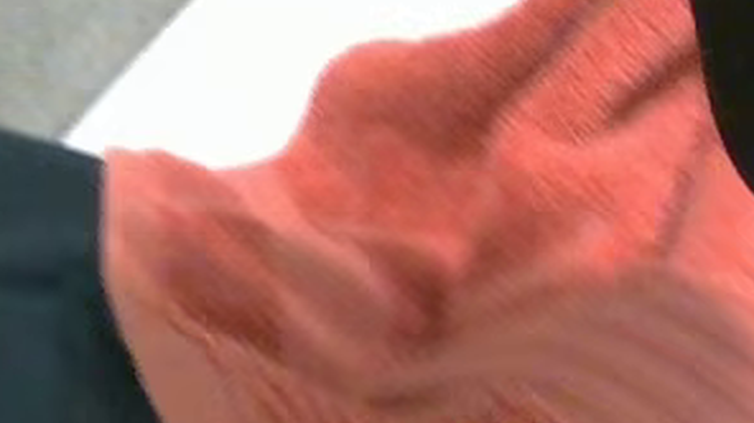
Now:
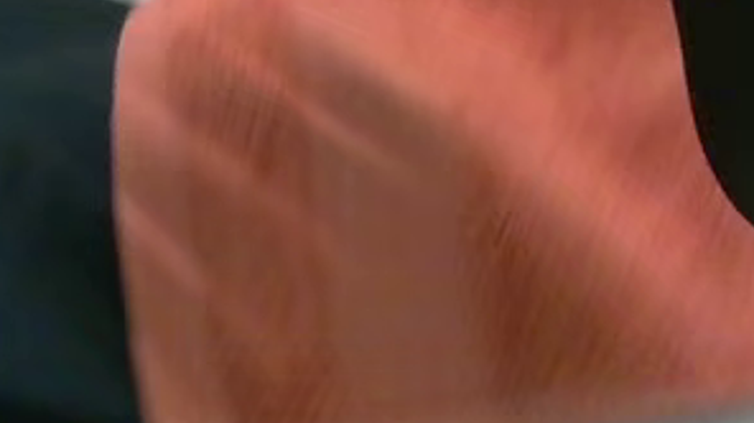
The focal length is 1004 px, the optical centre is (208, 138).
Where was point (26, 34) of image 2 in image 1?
out of view
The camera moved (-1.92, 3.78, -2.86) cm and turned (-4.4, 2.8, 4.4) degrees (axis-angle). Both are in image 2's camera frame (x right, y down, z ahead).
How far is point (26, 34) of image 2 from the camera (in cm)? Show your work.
Same point in image 1: out of view, so can't triangulate
Estimated depth ≈ 31.9 cm
